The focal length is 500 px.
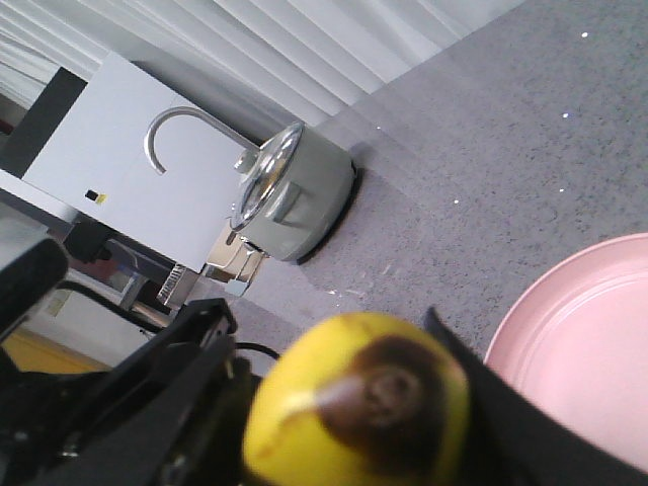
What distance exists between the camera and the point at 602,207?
0.401 metres

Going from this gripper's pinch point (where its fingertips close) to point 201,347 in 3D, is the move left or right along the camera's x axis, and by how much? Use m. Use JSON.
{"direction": "left", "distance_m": 0.064}

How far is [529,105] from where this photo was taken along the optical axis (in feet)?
1.870

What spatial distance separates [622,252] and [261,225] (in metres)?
0.593

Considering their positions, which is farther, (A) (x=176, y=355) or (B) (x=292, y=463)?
(A) (x=176, y=355)

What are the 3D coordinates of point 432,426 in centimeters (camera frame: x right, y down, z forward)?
(1.6, 2.8, 7.3)

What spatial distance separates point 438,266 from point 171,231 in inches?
52.49

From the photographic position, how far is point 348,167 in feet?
2.927

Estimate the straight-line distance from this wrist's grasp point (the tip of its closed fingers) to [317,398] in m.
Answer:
0.046

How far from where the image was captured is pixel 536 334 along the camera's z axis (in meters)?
0.374

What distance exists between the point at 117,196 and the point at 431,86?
1.175 metres

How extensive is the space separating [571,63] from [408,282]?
11.71 inches

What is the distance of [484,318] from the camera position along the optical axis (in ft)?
1.463

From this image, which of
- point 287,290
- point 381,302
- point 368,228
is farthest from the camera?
point 287,290

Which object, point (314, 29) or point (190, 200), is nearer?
point (314, 29)

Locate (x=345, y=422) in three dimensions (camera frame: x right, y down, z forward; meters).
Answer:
(0.003, 0.027, 0.070)

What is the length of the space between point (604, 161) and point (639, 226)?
3.32 inches

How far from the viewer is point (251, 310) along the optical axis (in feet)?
3.380

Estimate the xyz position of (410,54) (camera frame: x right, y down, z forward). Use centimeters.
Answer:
(16.8, -33.1, 93.7)

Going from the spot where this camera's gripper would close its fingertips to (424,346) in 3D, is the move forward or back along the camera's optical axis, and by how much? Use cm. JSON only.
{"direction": "back", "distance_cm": 3.7}

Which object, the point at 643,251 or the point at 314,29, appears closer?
the point at 643,251

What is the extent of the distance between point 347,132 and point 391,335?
108.9 cm

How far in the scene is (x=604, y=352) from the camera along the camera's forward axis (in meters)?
0.330

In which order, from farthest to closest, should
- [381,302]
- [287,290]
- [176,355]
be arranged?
[287,290]
[381,302]
[176,355]

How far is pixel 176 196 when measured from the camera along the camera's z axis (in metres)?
1.704

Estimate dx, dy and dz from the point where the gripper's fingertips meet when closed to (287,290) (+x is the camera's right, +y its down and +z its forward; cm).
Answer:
(-6.5, 7.7, 80.2)

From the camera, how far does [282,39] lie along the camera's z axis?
1058mm
